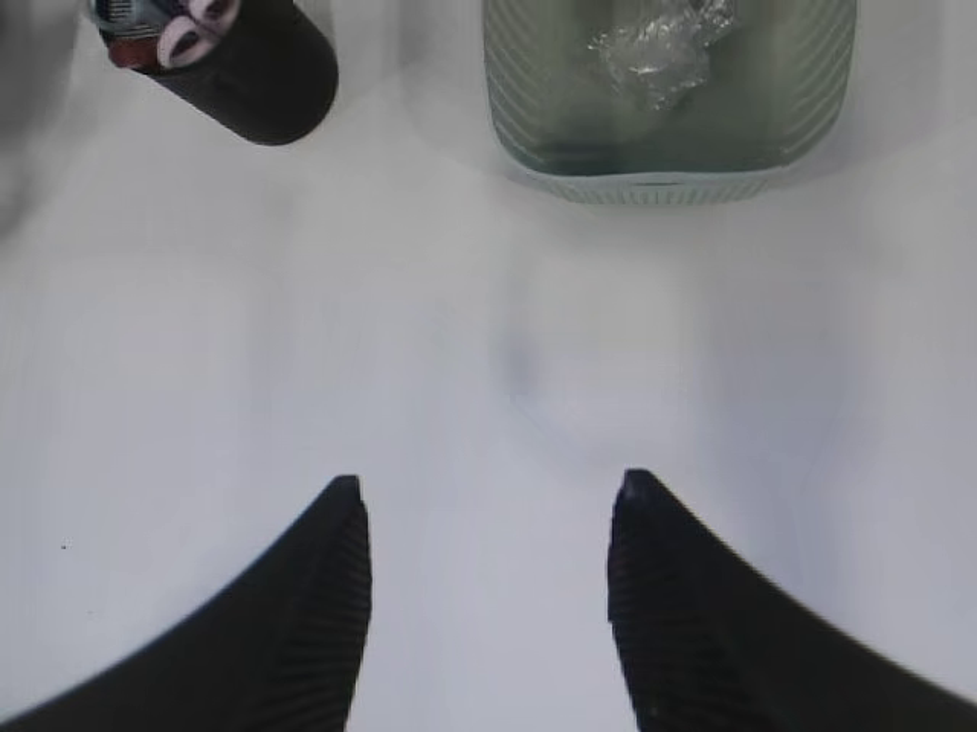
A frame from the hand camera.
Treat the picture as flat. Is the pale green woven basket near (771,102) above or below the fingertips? Above
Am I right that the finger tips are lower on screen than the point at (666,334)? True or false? True
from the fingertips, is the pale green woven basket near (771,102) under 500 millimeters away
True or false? True
